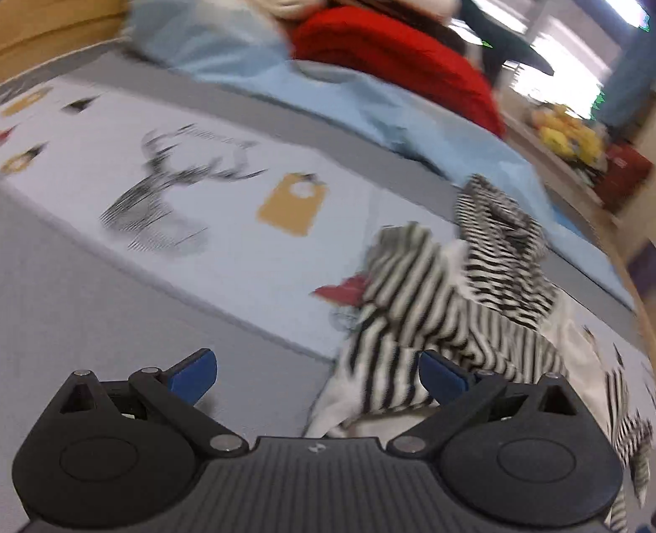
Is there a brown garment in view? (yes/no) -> No.
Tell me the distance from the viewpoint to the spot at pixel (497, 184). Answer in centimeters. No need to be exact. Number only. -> 62
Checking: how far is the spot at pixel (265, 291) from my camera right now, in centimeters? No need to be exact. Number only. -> 28
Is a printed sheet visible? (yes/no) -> Yes.
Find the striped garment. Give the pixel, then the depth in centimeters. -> (445, 306), 27 centimeters
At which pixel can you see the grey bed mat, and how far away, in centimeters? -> (78, 289), 20 centimeters
